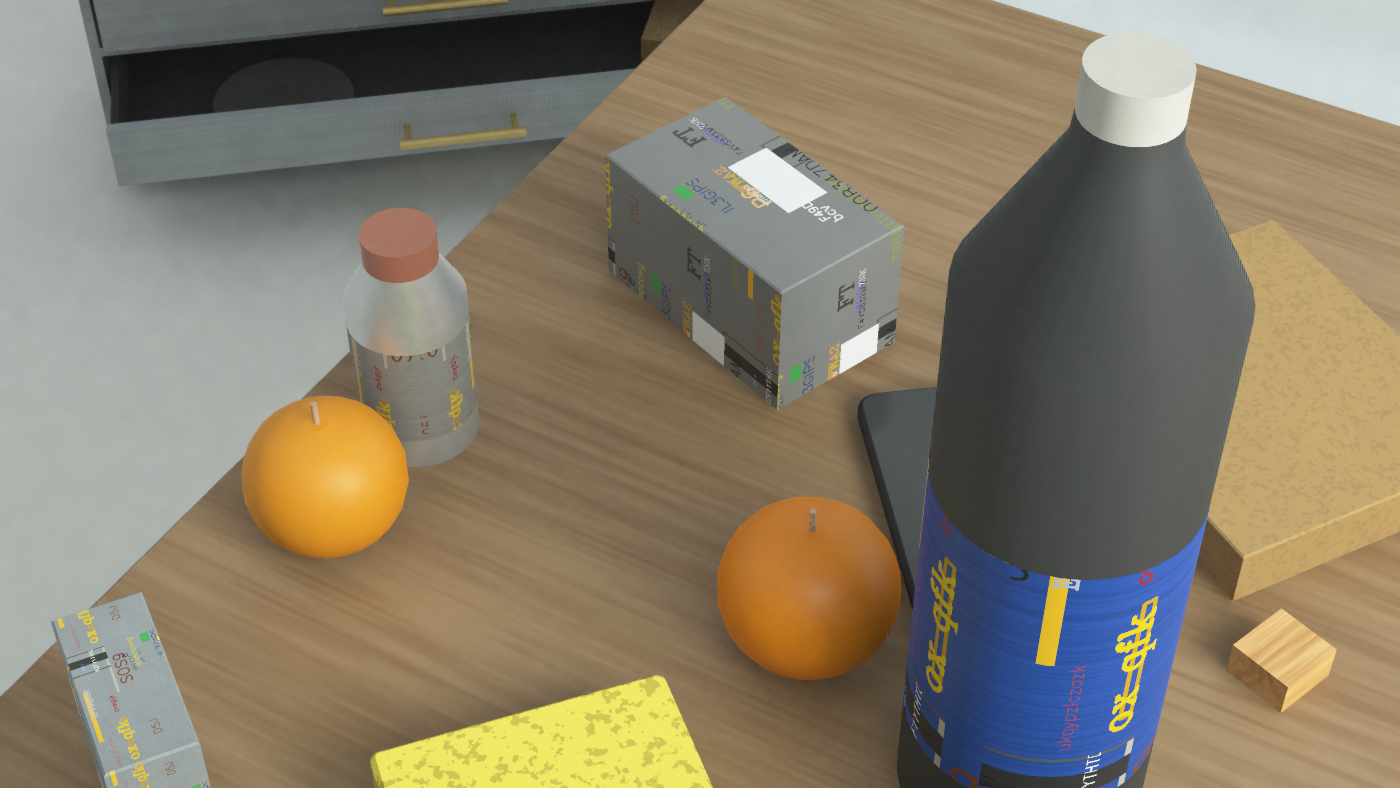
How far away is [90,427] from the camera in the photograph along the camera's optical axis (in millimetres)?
2229

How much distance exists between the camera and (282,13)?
2.380 m

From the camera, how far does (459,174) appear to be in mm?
2526

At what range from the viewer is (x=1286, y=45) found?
1138 millimetres

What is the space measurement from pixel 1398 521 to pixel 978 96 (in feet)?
1.067

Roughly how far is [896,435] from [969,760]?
205mm

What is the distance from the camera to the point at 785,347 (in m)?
0.913

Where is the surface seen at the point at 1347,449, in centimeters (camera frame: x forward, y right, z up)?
(88.3, 25.9, -2.2)

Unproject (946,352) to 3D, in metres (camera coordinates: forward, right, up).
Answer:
(0.650, 0.072, 0.012)

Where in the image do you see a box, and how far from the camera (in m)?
(753, 250), 0.908 m

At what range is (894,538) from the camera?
0.875m

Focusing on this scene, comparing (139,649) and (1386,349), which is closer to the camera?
(139,649)

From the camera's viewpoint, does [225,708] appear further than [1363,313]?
No

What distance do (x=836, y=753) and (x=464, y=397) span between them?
8.52 inches

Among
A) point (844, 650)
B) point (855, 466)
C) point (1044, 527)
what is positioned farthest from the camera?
point (855, 466)

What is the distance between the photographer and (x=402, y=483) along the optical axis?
0.858 meters

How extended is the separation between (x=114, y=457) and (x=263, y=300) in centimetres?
26.2

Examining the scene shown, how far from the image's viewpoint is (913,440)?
91.2cm
